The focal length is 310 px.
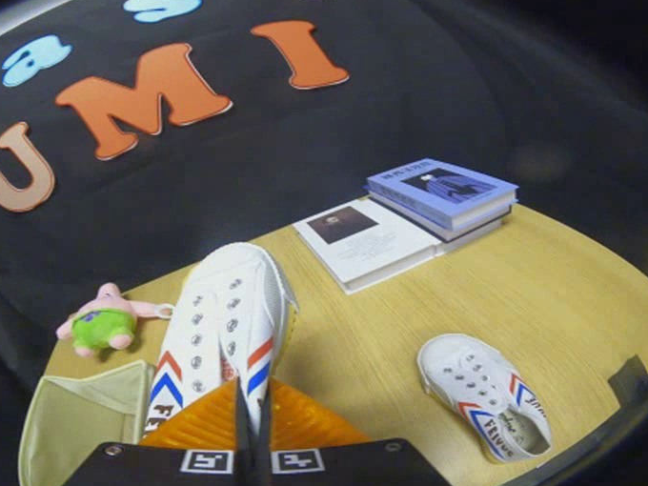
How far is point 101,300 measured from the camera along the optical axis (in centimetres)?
47.5

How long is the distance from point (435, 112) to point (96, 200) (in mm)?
952

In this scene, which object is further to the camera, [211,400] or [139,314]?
[139,314]

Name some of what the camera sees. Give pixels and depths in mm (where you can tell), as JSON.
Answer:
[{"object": "wooden tabletop", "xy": [551, 299]}, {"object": "white shoe", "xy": [227, 318]}, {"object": "beige storage box", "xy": [79, 423], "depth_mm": 221}]

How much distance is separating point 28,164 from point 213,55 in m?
0.553

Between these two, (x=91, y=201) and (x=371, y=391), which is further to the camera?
(x=91, y=201)

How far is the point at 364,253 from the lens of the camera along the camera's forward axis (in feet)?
1.654

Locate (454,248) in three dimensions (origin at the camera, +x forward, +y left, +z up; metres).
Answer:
(0.490, -0.218, -0.005)

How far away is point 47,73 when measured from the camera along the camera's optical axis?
1.344 ft

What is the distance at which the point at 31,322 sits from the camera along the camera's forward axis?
66.9 cm

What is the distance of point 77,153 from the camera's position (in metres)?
0.547

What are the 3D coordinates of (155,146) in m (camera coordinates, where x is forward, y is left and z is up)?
(0.618, 0.373, 0.271)

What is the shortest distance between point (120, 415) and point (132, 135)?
25.83 inches

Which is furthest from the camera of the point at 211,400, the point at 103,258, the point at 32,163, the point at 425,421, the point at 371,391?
the point at 103,258

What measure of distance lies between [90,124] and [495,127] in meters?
1.156

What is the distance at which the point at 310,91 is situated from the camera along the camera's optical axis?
67.4cm

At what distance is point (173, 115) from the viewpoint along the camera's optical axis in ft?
1.962

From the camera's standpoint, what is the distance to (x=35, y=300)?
2.131 feet
